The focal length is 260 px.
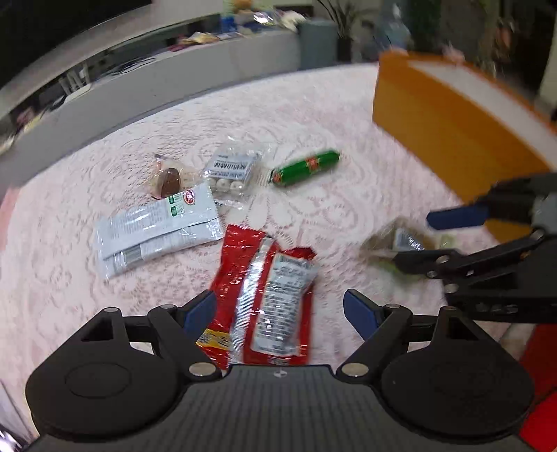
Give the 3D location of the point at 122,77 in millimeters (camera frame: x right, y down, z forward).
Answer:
(-904, -890, 1082)

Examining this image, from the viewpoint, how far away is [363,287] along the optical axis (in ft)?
0.680

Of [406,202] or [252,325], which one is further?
[406,202]

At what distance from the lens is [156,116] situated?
1.373 feet

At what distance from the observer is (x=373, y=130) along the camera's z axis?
346 millimetres

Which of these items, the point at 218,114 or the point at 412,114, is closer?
the point at 412,114

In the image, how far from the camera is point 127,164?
1.094ft

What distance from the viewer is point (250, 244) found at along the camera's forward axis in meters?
0.220

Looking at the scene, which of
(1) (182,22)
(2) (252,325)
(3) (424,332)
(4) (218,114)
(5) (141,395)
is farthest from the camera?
(1) (182,22)

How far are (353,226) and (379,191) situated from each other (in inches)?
2.47

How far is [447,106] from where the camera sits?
0.721 feet

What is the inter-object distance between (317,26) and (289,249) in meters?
1.615

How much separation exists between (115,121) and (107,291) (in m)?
1.530

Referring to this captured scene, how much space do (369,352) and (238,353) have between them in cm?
12.5

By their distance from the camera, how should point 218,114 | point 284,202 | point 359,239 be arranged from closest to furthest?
point 359,239 → point 284,202 → point 218,114

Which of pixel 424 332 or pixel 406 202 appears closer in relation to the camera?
pixel 424 332

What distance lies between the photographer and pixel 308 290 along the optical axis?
0.204 m

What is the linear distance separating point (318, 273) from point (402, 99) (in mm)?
253

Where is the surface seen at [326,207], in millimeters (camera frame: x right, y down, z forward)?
(47, -26, 261)

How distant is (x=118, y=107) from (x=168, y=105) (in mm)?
325

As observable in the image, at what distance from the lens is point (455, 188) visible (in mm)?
257

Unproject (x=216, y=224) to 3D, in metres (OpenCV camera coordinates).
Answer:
(-0.061, -0.008, 0.245)

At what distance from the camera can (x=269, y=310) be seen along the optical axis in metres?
0.177
